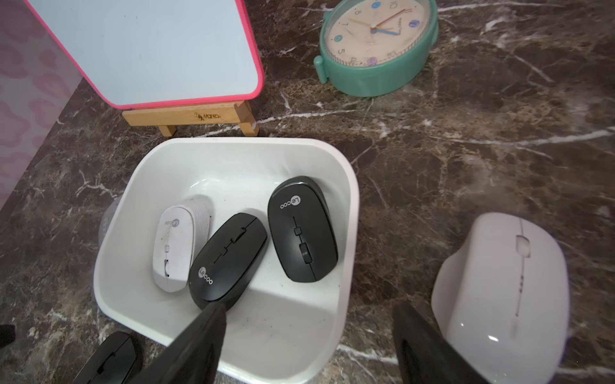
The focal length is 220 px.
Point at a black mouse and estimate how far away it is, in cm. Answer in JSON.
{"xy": [298, 210], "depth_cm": 20.0}
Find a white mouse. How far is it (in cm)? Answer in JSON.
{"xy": [182, 231], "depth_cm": 23.6}
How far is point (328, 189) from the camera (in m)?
0.224
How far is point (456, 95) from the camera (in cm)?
22.3
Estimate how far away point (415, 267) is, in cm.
18.6
